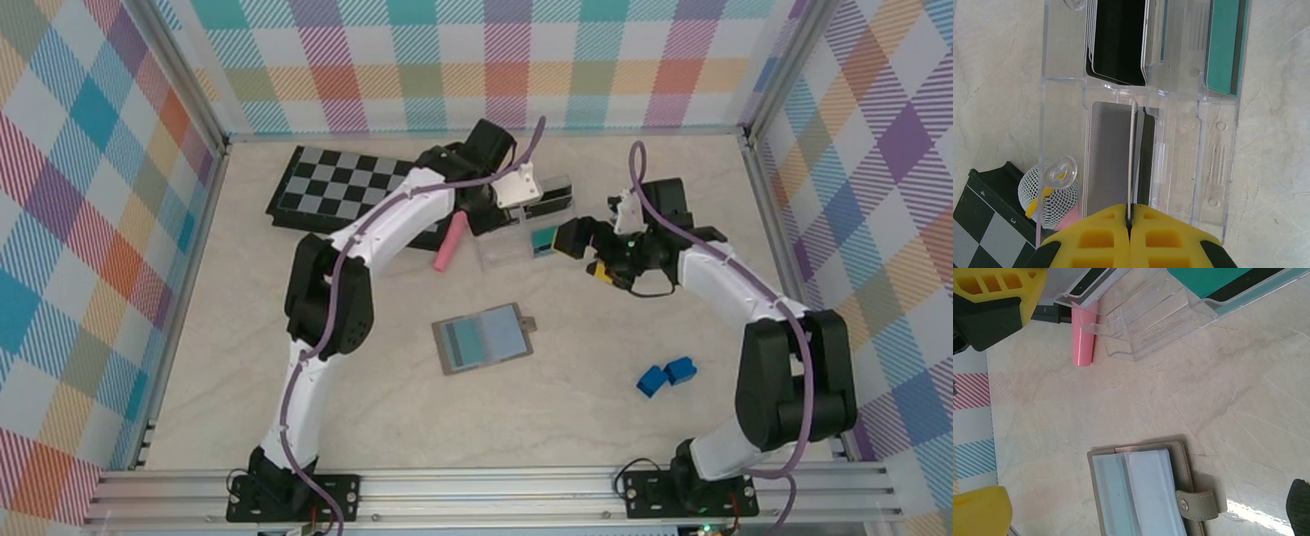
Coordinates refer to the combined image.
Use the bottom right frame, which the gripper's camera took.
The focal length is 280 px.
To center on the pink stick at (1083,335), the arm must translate left.
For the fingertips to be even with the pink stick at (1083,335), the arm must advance 23.7 centimeters.
